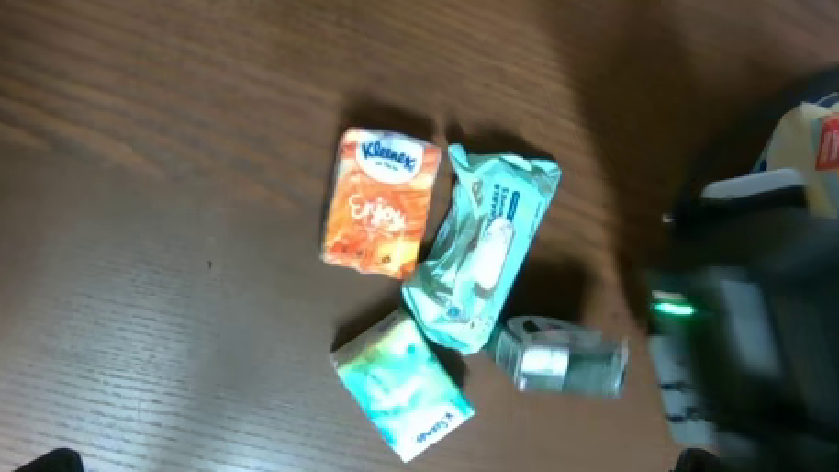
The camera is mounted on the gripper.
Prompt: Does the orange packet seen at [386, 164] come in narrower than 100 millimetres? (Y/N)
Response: Y

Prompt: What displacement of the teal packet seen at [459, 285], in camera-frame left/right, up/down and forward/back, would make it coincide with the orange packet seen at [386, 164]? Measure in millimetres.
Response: left: 41 millimetres, up: 64 millimetres and back: 16 millimetres

